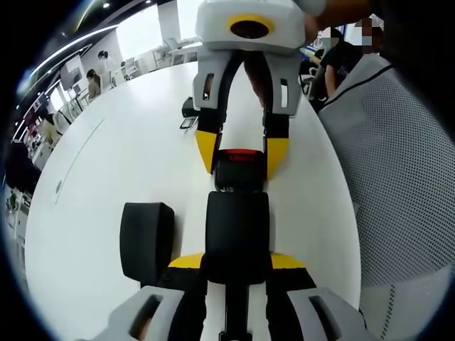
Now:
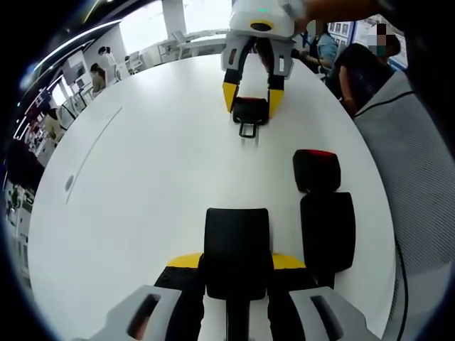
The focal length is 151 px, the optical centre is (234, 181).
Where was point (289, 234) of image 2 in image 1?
[202, 232]
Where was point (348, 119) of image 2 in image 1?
[313, 113]
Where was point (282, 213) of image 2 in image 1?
[199, 211]
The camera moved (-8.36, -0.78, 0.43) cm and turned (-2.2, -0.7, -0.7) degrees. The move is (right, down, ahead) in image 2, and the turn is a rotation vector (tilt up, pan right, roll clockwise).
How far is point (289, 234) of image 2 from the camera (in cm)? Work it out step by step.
Match in image 1: (202, 232)
Lens distortion: too large to triangulate
Depth by eye ≈ 13.5 cm
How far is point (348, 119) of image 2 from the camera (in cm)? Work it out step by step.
Match in image 1: (313, 113)
Lens distortion: too large to triangulate
Depth by eye ≈ 23.0 cm
